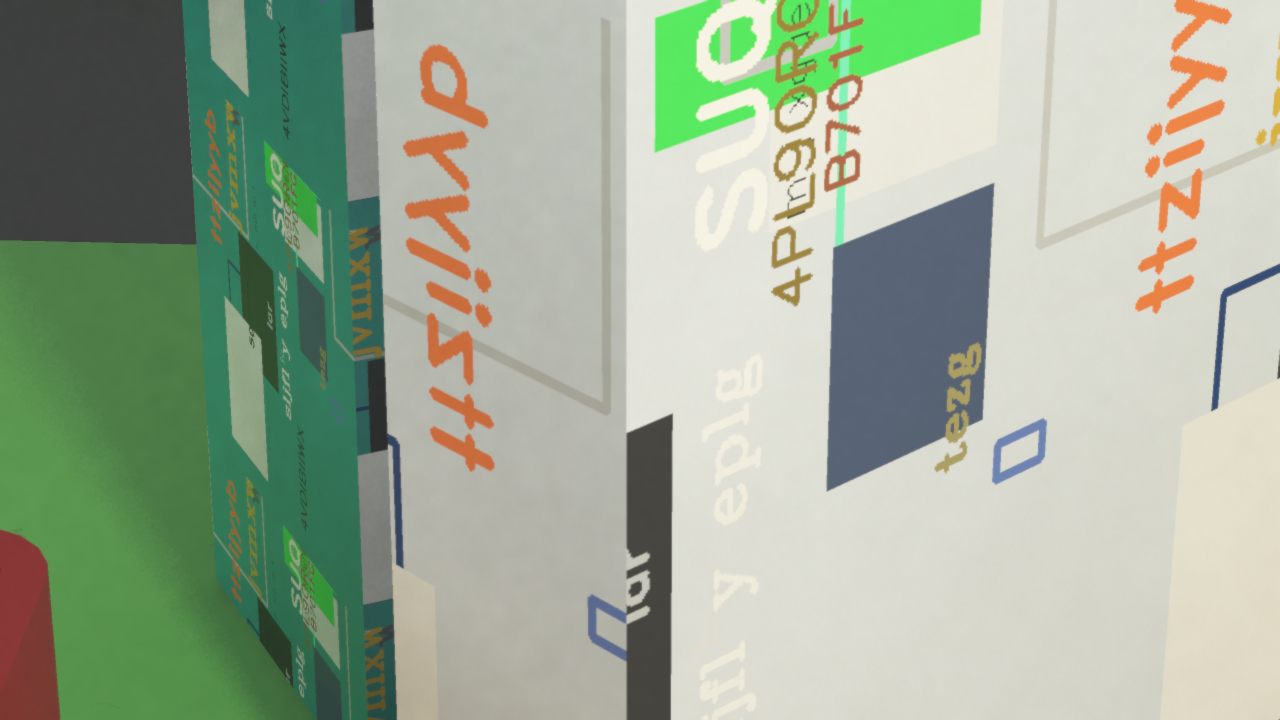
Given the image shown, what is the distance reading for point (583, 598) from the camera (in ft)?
1.706

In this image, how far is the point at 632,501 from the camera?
1.660 feet

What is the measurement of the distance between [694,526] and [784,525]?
20mm

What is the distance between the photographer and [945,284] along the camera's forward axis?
539 millimetres

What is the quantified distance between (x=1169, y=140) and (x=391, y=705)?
0.167 metres

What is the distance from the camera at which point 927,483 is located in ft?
1.813

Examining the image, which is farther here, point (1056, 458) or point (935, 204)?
point (1056, 458)

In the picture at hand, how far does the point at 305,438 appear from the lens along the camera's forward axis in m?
0.623

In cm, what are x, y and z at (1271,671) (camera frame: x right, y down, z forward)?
(11.3, 5.6, 64.2)

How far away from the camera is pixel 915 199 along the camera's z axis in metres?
0.527

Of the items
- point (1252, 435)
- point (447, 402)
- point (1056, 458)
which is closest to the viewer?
point (447, 402)

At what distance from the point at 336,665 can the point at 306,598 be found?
0.016 m

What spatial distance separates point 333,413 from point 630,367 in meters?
0.120

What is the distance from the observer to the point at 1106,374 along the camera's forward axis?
57.6cm

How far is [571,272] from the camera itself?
0.498 m

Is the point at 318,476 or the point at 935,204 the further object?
the point at 318,476

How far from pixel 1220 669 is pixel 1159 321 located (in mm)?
80

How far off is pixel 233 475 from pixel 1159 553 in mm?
176

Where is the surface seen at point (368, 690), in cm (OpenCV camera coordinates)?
(-4.7, 5.7, 61.8)

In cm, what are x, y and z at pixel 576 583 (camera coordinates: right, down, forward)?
(-0.9, 3.2, 52.0)

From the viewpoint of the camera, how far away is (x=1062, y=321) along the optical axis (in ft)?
1.846

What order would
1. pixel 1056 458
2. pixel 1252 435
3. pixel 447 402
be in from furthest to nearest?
pixel 1252 435, pixel 1056 458, pixel 447 402

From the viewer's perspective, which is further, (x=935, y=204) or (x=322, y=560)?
(x=322, y=560)
